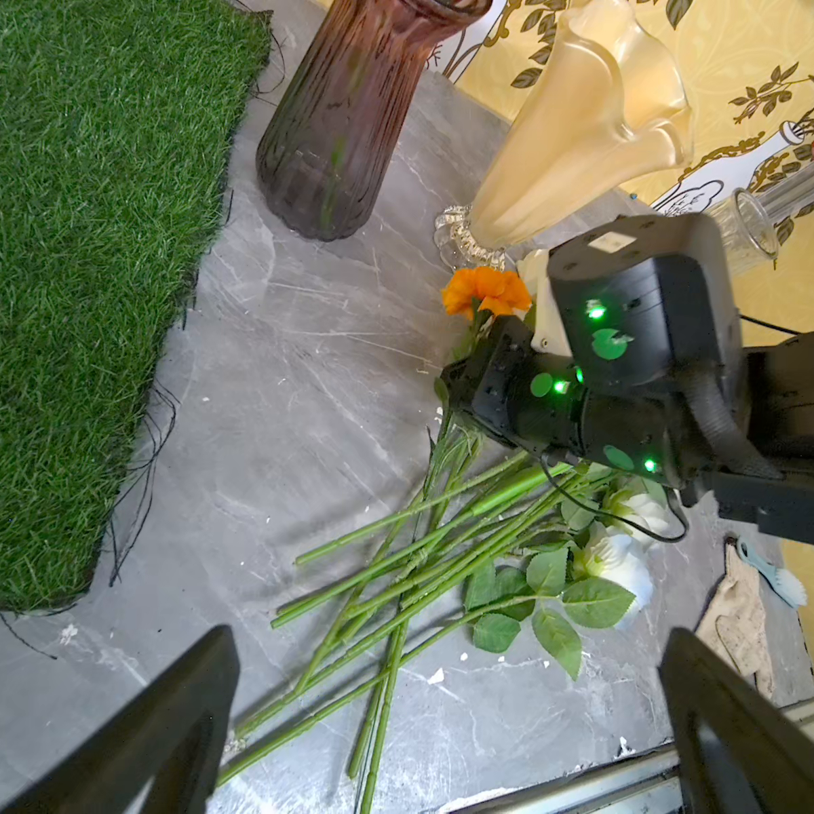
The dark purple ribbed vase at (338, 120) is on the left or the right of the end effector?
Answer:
left
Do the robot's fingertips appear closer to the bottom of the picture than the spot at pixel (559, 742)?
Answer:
no
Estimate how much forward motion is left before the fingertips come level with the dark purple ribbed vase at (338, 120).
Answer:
0.303 m
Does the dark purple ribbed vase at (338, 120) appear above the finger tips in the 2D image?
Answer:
yes
